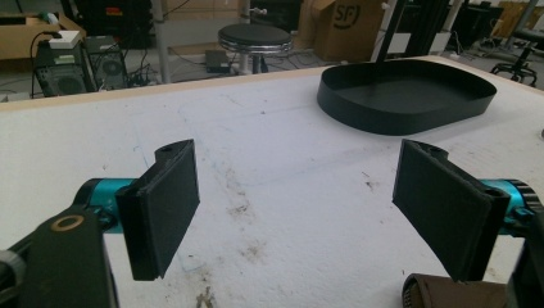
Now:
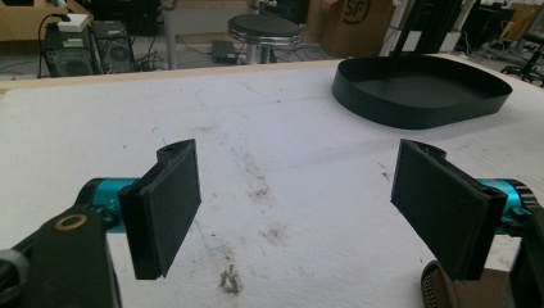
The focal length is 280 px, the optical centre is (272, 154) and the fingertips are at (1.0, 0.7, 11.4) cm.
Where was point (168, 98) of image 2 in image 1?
[151, 114]
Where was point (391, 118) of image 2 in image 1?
[376, 125]
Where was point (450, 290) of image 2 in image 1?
[427, 303]
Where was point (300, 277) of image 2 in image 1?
[279, 297]
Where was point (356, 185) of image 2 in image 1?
[338, 196]
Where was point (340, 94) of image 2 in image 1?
[324, 103]
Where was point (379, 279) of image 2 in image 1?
[359, 294]
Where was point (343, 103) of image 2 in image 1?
[327, 112]
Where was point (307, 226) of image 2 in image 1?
[287, 242]
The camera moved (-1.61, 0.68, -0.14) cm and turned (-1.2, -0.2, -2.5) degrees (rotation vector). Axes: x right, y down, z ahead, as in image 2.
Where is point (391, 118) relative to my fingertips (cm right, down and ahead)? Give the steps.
Same point in image 1: (376, 125)
Lens distortion: small, but the shift is too small to rely on once the turn is undone
Depth by eye ≈ 32.3 cm
Right of the camera ≈ 13.9 cm
Down from the camera ≈ -4.1 cm
Offset = (right, down, depth) − fingertips = (13.9, -4.1, 32.3) − (1.0, 0.7, 11.4) = (12.9, -4.8, 20.9) cm
If I closed now, would that point be between the fingertips? no
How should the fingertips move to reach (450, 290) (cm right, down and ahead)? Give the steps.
Same point in image 1: (427, 303)
Lens distortion: small
Without the rotation = (427, 303) rotated by (1.2, 0.2, 2.5) degrees = (420, 302)
Disparity in x = 420 − 450 = -30 px
Pixels from centre = 420 − 272 = 148 px
Depth = (focal length × move right − pixels from centre × move ahead) ÷ disparity = (280 × (-1.61) − 148 × (-0.14)) ÷ (-30) = (-450.8 − (-20.72)) ÷ (-30) = -430.08 ÷ (-30) = 14.3 cm
Right of the camera ≈ 9.3 cm
Down from the camera ≈ 7.1 cm
Offset = (right, down, depth) − fingertips = (9.3, 7.1, 14.3) − (1.0, 0.7, 11.4) = (8.3, 6.4, 2.9) cm
If I closed now, would that point be between the fingertips? no
